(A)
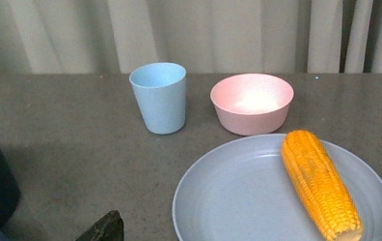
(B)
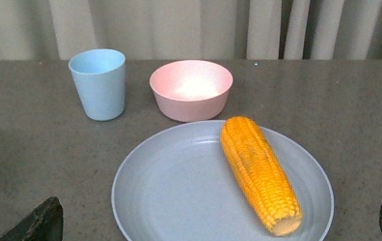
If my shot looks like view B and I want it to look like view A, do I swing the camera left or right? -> left
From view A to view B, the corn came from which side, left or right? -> right
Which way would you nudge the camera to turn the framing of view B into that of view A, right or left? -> left
